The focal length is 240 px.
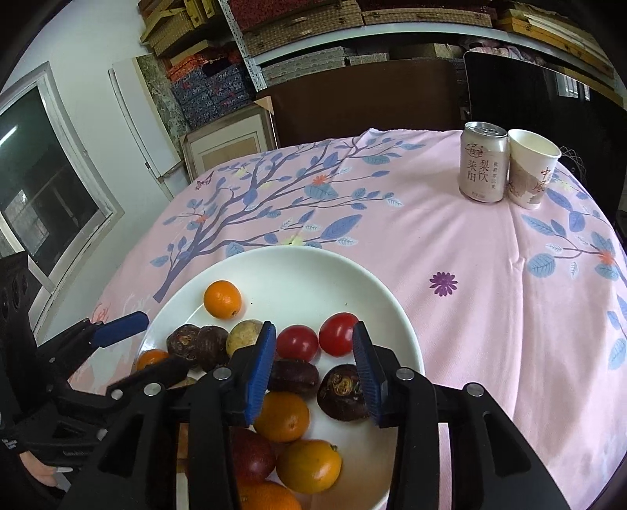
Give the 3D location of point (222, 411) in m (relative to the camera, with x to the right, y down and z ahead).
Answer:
(-0.028, 0.044, 0.060)

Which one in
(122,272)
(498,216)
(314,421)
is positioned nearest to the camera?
(314,421)

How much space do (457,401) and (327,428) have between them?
101 mm

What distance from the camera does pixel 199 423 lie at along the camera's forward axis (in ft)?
0.171

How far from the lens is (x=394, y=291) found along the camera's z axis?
0.661 feet

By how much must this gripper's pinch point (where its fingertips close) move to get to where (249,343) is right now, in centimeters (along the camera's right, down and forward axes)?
(-4.6, 1.5, 2.5)

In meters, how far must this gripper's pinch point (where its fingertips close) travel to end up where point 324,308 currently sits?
0.068

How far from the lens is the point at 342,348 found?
0.510 feet

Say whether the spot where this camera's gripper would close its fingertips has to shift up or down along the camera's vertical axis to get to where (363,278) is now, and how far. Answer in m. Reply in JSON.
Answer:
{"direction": "up", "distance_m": 0.028}

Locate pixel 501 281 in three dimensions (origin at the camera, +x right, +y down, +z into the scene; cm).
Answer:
(16.6, 1.3, 16.9)

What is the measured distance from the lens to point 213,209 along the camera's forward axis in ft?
1.357

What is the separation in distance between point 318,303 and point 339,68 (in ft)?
3.316

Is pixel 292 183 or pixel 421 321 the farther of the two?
pixel 292 183

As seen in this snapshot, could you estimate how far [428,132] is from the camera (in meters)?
0.386

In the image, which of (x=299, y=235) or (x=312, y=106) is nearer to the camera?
(x=299, y=235)

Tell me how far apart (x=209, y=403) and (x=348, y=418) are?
3.77 inches

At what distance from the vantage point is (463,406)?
6.0 cm

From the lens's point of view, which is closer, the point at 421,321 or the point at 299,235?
the point at 421,321

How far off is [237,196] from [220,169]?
0.202 m

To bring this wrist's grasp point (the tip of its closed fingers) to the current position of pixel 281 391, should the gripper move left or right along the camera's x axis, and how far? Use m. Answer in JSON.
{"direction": "left", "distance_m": 0.022}

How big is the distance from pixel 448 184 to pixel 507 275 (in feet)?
0.527

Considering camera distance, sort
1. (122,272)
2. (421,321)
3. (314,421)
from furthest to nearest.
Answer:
(122,272) → (421,321) → (314,421)

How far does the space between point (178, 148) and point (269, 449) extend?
1.617 m

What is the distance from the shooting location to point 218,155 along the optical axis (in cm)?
114.0

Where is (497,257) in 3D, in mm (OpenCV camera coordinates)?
(176, -10, 185)

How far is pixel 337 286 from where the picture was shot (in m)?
0.193

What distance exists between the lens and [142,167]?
1023 millimetres
